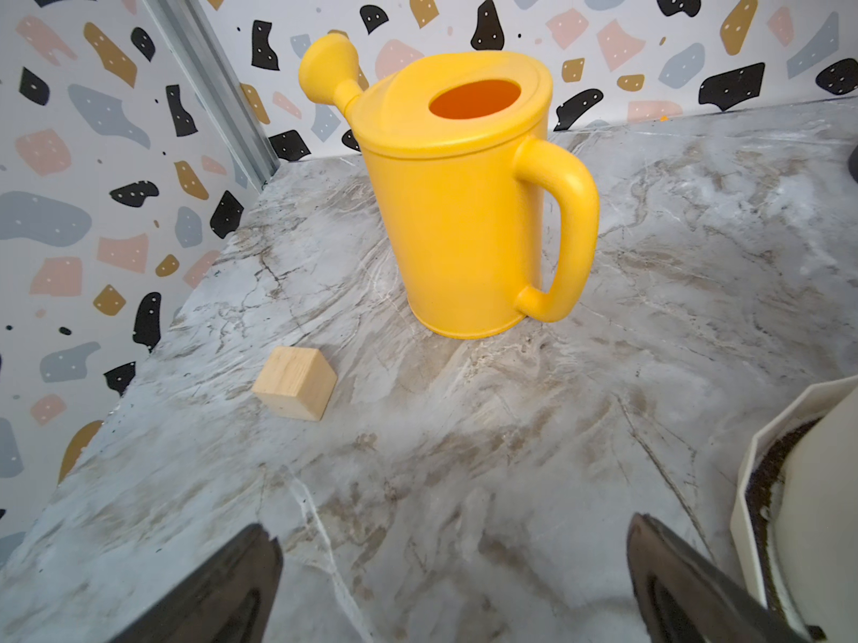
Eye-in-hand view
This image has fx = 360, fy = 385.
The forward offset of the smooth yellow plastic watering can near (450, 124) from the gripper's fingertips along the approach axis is 10.9 cm.
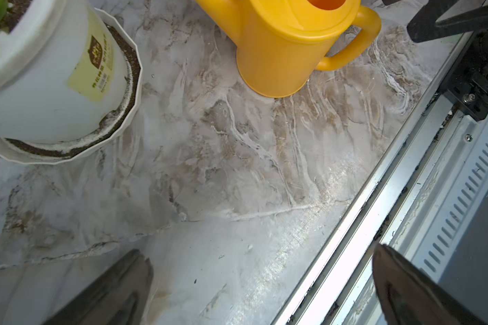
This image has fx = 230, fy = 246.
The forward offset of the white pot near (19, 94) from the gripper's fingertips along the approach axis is 7.2 cm.
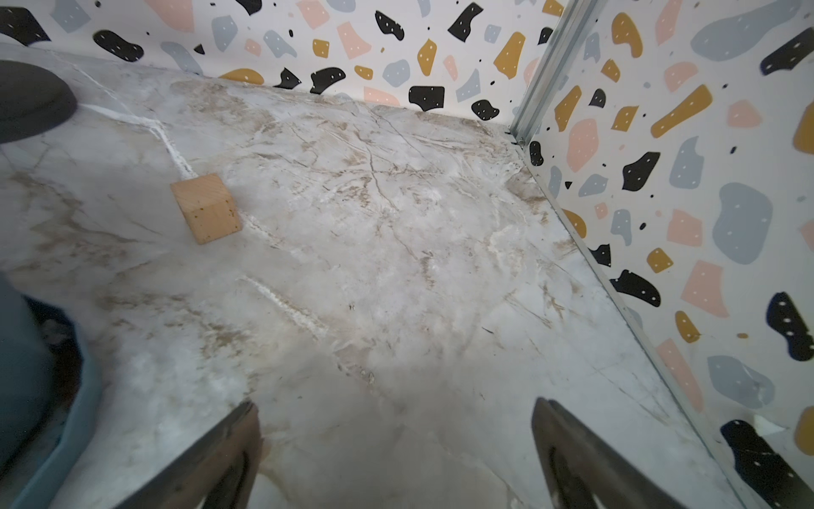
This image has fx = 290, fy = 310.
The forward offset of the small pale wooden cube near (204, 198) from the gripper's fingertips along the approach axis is 11.8 cm.
